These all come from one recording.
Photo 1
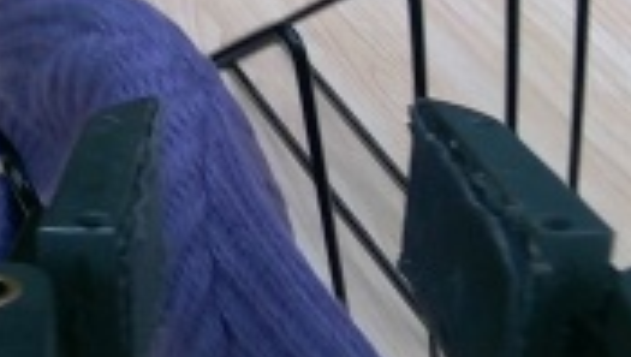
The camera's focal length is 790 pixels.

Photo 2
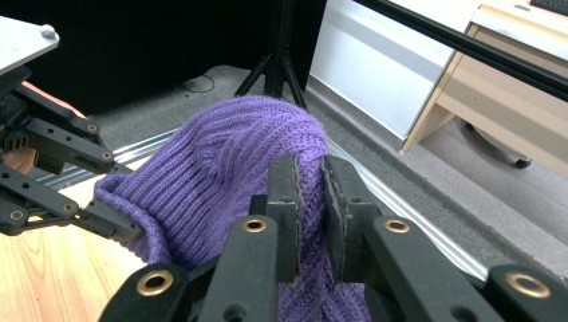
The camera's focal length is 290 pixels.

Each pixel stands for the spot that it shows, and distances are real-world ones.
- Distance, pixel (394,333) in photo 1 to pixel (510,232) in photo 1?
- approx. 250 mm
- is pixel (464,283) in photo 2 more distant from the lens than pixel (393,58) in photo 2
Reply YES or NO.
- NO
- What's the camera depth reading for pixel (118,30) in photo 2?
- approx. 1307 mm
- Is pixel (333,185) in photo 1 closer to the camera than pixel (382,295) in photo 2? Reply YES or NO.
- NO
